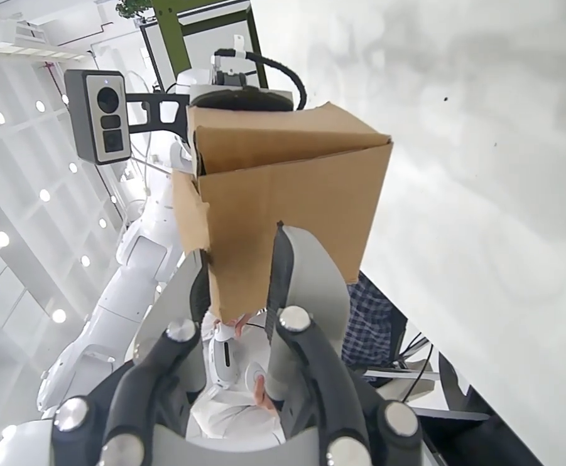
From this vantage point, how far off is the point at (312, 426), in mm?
65 mm

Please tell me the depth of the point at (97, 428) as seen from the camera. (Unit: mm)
59 mm

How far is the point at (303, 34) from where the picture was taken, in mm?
392 mm

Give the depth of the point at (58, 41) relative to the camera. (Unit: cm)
504.2 cm

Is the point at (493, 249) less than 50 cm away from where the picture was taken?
Yep

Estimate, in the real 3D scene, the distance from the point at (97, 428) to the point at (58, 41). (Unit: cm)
745.2 cm

